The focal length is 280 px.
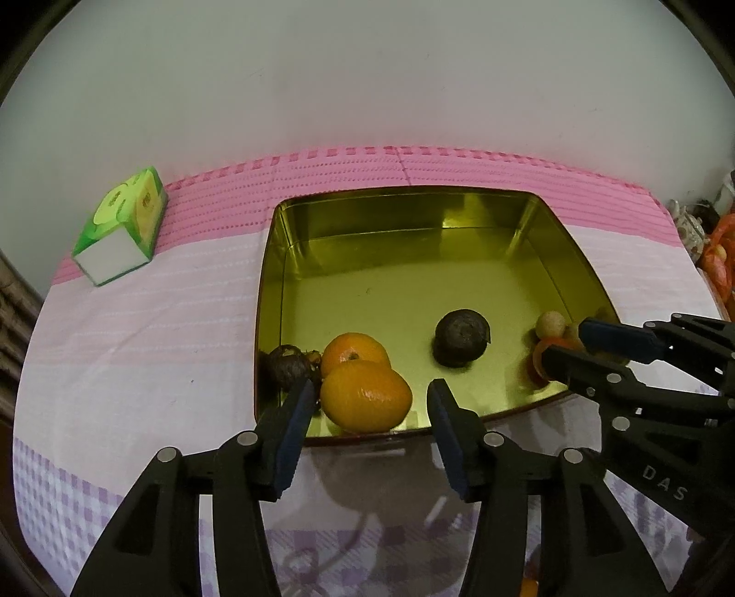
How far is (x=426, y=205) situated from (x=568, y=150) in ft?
1.181

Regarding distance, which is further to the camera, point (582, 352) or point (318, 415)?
point (318, 415)

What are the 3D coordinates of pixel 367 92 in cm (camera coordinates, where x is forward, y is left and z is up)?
(28.0, 0.1, 27.6)

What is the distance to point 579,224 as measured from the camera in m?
0.277

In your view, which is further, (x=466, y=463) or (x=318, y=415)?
(x=318, y=415)

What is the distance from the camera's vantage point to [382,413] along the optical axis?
0.108 m

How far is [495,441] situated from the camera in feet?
0.240

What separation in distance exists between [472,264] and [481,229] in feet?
0.166

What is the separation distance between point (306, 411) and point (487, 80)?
423 millimetres

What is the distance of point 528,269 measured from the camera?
0.754ft

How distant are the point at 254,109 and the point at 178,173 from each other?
0.512 ft

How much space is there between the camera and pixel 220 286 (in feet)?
0.724

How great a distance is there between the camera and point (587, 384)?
0.096m

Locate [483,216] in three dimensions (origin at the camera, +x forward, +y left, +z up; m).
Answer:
(0.240, -0.108, 0.089)

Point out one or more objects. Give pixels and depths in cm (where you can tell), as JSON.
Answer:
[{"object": "dark fruit", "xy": [287, 365], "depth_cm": 14.5}, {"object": "green tissue box", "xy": [122, 225]}, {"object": "gold tin tray", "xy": [276, 285], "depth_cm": 19.2}]

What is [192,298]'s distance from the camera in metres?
0.215

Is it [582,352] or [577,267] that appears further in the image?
[577,267]

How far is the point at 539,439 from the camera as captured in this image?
0.152 m
